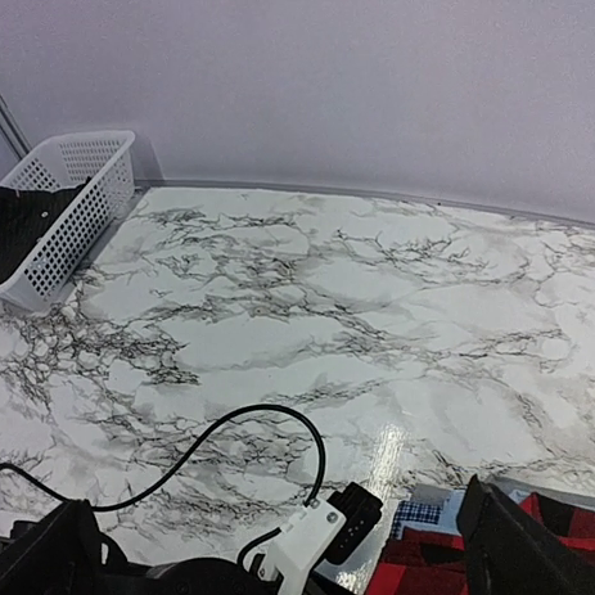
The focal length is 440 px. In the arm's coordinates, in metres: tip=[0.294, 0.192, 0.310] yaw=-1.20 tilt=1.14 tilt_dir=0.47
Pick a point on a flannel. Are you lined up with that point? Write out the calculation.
Flannel: pixel (418, 580)
Going straight down, the gripper lands at: (341, 580)
Offset right in the picture ≈ 0.053 m
Offset up in the picture ≈ -0.011 m
Picture right, in the arm's axes = (cos(yaw), sin(yaw)) = (cos(-1.20), sin(-1.20)) = (0.362, -0.932)
Picture up, in the arm's axes = (-sin(yaw), cos(yaw)) = (0.932, 0.362)
Move = offset right × picture right + offset up × picture up = 0.053 × (0.362, -0.932) + (-0.011) × (0.932, 0.362) = (0.009, -0.053) m
New position = tip + move = (0.294, 0.192) + (0.009, -0.053) = (0.303, 0.139) m
Length of the move = √(0.009² + (-0.053)²) = 0.054 m
Lined up (within 0.02 m)? 0.054 ≥ 0.02, so no
